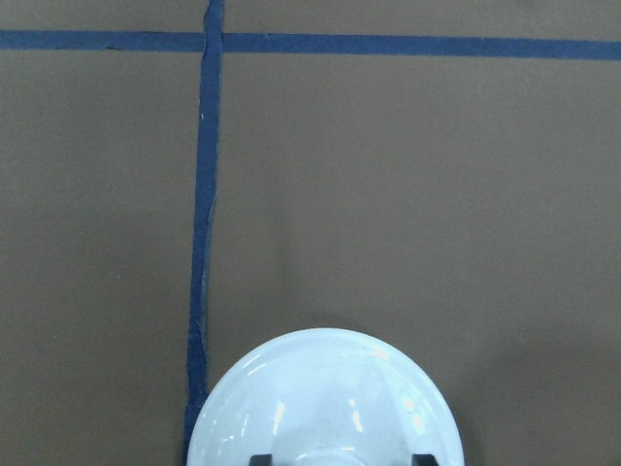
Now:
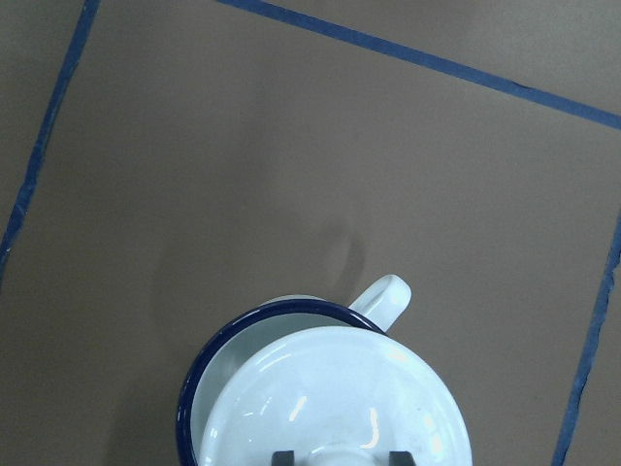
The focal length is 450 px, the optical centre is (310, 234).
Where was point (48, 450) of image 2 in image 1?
out of view
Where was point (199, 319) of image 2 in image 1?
out of view
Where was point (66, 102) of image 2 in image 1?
[215, 258]
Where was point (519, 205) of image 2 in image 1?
out of view
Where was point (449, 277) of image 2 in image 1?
out of view
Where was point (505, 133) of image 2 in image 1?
out of view
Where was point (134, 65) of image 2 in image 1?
[297, 177]
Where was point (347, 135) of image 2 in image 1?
out of view
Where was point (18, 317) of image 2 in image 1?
out of view
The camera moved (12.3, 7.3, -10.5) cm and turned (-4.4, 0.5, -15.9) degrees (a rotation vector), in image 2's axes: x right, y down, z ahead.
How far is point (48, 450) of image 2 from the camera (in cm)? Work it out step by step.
Same point in image 1: out of view, so can't triangulate
Depth by eye ≈ 29.7 cm
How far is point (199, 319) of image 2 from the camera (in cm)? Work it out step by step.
Same point in image 1: out of view, so can't triangulate
Depth by eye ≈ 30.4 cm
